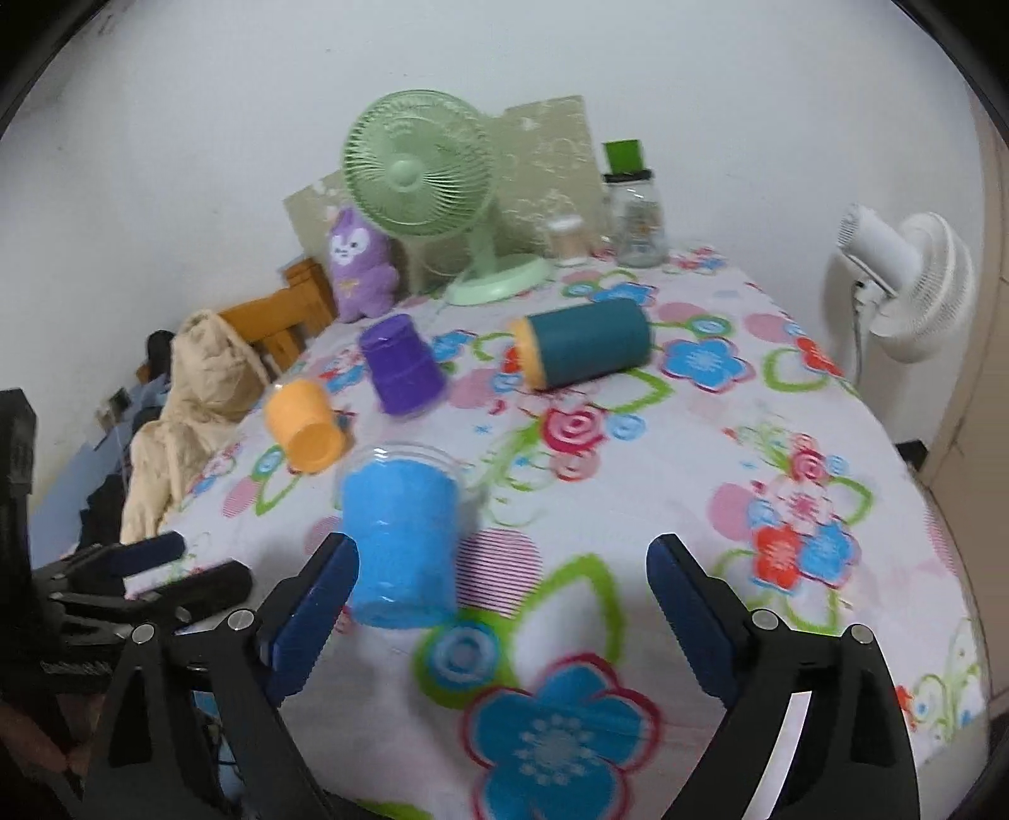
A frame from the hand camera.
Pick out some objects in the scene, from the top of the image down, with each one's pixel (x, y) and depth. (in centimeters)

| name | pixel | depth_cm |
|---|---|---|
| green desk fan | [419, 164] | 37.5 |
| glass jar | [639, 239] | 46.4 |
| purple plush toy | [364, 282] | 60.6 |
| wooden chair | [277, 325] | 75.4 |
| dark green cylinder | [584, 342] | 28.9 |
| purple cup | [407, 378] | 32.5 |
| beige jacket | [217, 378] | 66.8 |
| orange cup | [299, 415] | 30.4 |
| blue cup | [400, 502] | 17.7 |

